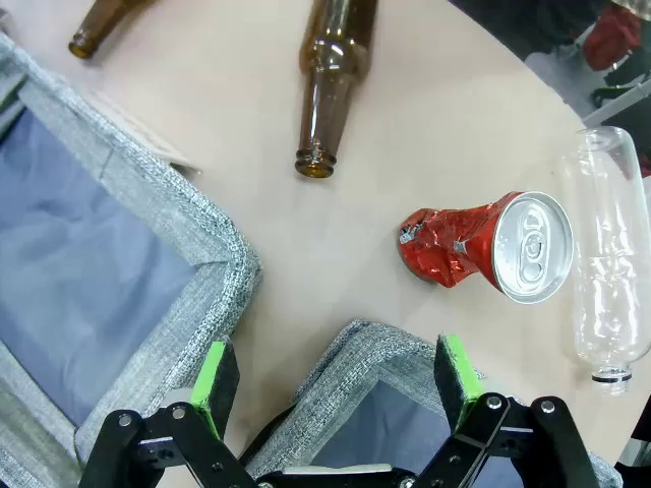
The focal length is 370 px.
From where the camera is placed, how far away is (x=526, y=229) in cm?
14.8

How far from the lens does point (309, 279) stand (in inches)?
10.02

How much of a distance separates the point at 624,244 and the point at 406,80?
23.2 centimetres

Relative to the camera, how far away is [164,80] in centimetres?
25.8

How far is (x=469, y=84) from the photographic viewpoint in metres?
0.295

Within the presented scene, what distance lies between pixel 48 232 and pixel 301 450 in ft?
0.772

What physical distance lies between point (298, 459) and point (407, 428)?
120mm

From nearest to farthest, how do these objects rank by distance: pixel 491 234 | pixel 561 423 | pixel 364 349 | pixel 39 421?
pixel 561 423 < pixel 491 234 < pixel 364 349 < pixel 39 421

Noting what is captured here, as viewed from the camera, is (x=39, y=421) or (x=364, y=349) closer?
(x=364, y=349)

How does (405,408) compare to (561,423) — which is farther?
(405,408)

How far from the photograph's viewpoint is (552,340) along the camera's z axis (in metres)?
0.275

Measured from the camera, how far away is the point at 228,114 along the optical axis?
26.1 centimetres

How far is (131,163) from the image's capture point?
16.3 centimetres

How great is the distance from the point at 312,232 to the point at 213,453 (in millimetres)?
195

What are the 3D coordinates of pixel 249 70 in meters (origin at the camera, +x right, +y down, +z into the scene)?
(-0.062, -0.146, 0.268)

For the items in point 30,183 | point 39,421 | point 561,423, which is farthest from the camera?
point 30,183

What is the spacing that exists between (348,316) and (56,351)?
0.723 feet

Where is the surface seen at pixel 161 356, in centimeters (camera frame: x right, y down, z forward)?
(-10.3, 6.5, 20.8)

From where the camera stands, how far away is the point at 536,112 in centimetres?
30.4

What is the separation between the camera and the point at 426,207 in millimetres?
271

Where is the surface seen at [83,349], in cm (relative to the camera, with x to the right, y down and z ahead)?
(-17.3, 7.0, 21.7)

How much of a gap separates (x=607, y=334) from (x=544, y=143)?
18.5 centimetres

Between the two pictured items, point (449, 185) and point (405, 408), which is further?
point (449, 185)
